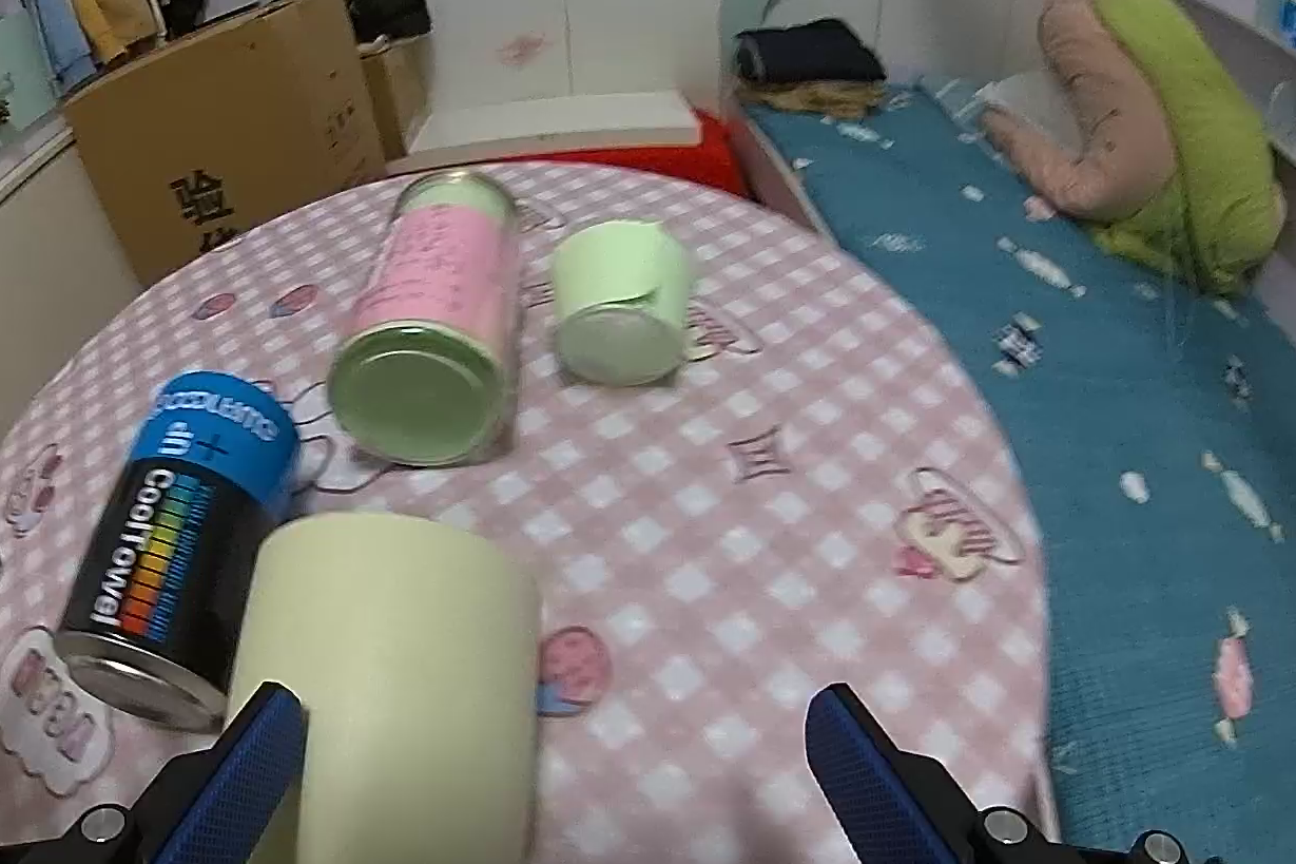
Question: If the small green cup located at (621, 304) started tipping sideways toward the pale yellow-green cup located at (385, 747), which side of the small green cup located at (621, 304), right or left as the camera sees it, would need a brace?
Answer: Left.

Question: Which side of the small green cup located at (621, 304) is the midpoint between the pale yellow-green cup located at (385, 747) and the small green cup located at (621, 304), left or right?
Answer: Left.

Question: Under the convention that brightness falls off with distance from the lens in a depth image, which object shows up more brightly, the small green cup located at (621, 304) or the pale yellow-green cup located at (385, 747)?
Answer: The pale yellow-green cup.

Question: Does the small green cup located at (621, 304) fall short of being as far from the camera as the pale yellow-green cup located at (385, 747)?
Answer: No.

